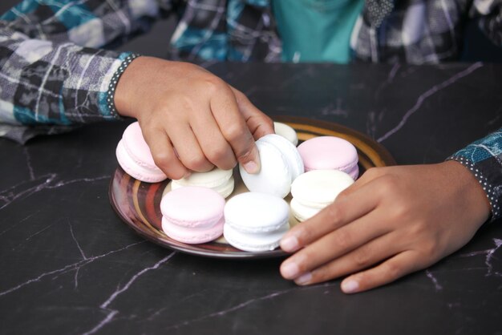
Prompt: Give me the depth of the macaron at 317,191.
Response: About 669 mm.

Prompt: What's the distance to the pink macaron at 192,215 from the camera position?
Response: Looks like 652 mm.

Prompt: Is it the case that the ceramic plate at 149,195 lies farther from the camera than the spot at 56,79?
Response: no

Prompt: The spot at 167,147: more than 300 mm from the lens or not?
Response: yes

Prompt: What is the distance between the camera and the spot at 188,106?
Response: It's roughly 725 mm from the lens.

Prompt: Give the depth of the spot at 54,218 relative to the camera.
Response: It's about 718 mm away.

Prompt: what's the real distance the ceramic plate at 149,195 to the pink macaron at 192,215
Response: ~84 mm

